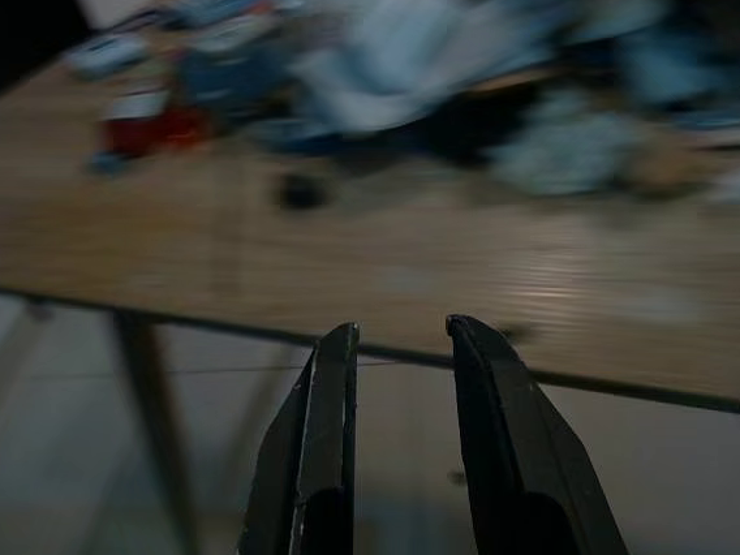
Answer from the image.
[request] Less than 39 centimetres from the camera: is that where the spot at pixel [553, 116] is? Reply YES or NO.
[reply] YES.
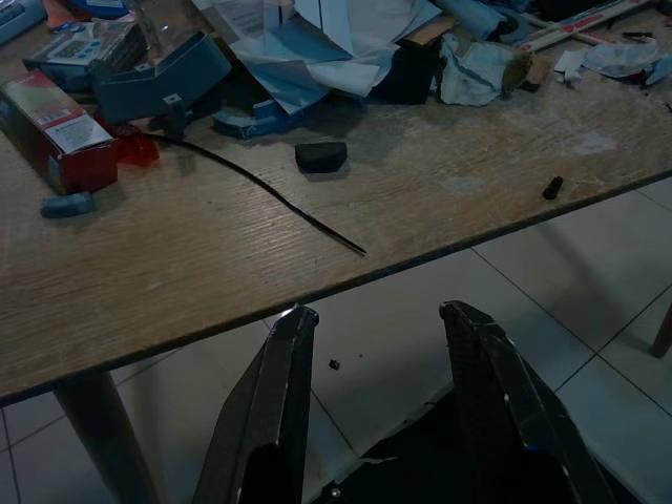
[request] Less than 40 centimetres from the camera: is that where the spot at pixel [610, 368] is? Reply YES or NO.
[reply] NO.
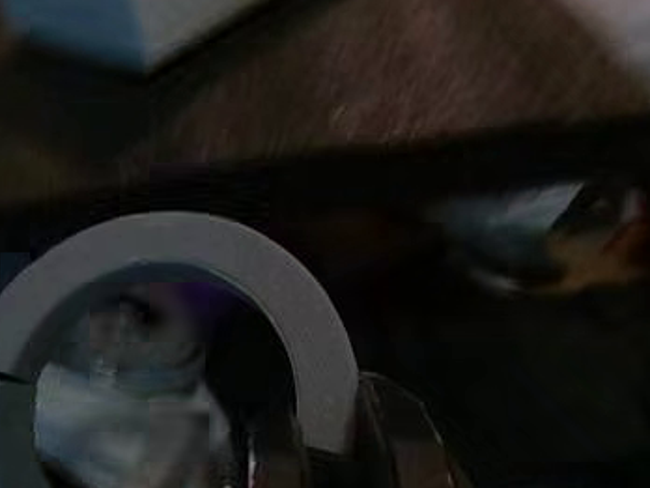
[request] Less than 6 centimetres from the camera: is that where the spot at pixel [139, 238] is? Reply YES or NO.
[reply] NO.
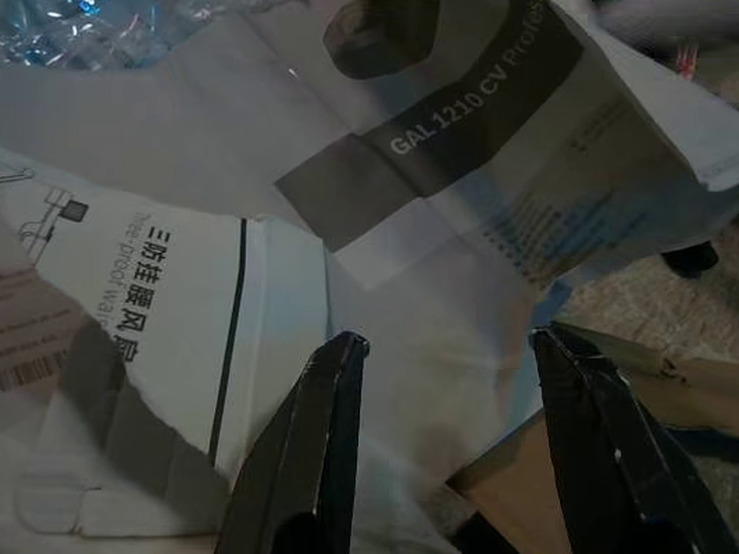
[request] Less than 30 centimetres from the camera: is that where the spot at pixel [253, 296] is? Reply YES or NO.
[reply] YES.
